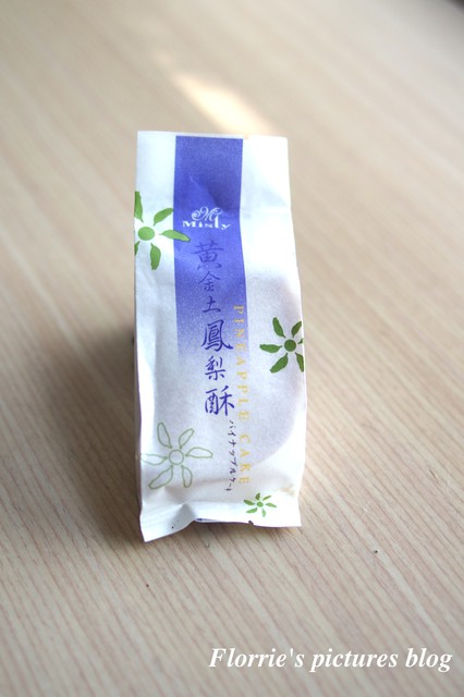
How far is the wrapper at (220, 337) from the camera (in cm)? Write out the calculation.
Endpoints: (215, 135), (222, 523)
Actual size ≈ 13.3 cm
Apparent size = √((222 - 215)² + (523 - 135)²) = 388 px
Focal length ≈ 890 px
Distance from the camera = focal length × actual size / apparent size = 890 × 13.3 / 388 = 30.5 cm
